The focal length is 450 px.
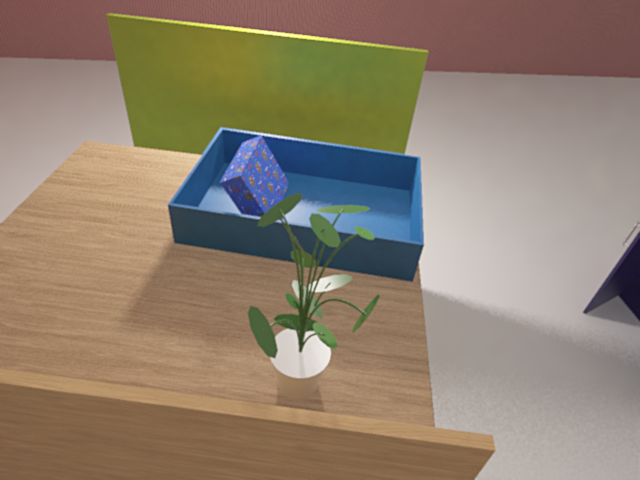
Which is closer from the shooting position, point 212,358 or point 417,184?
point 212,358

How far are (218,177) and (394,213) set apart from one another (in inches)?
21.09

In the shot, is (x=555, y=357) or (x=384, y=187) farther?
(x=555, y=357)

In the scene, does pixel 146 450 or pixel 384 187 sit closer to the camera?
pixel 146 450

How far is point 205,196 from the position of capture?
1.29 m

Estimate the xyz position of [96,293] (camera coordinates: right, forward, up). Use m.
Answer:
(-0.490, 0.998, -0.117)

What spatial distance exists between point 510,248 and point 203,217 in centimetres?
188.8

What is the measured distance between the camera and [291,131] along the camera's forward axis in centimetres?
173.5

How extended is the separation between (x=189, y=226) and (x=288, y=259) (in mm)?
251

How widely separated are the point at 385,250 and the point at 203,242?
0.45 meters

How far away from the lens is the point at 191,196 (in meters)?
1.19

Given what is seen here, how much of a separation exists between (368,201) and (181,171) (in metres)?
0.57

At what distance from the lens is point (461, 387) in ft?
5.80

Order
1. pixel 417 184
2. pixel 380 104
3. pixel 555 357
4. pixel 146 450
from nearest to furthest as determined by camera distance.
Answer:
1. pixel 146 450
2. pixel 417 184
3. pixel 380 104
4. pixel 555 357

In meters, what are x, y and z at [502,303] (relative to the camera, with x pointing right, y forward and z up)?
(0.854, 2.128, -0.297)

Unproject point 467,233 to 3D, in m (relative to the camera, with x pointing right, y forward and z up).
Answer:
(0.813, 2.509, 0.036)

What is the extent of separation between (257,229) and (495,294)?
4.927 feet

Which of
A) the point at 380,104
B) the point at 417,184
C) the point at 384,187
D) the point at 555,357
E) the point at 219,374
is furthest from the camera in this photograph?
the point at 555,357

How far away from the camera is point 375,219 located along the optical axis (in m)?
1.28

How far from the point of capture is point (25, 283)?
1.00 meters

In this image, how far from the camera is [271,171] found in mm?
1242

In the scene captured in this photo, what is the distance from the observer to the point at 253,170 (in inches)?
45.32

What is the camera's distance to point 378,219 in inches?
50.29
